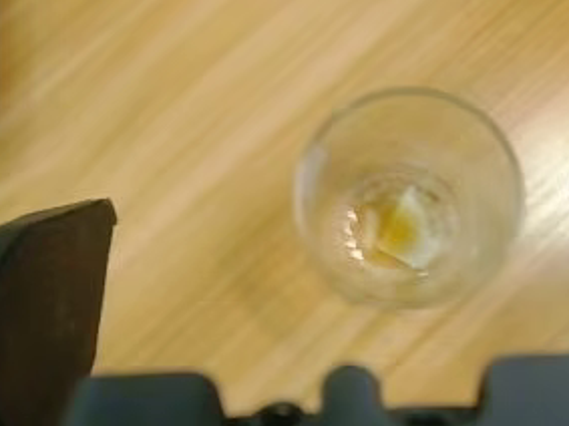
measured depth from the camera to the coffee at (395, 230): 260 mm
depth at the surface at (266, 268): 265 mm
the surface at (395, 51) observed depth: 274 mm
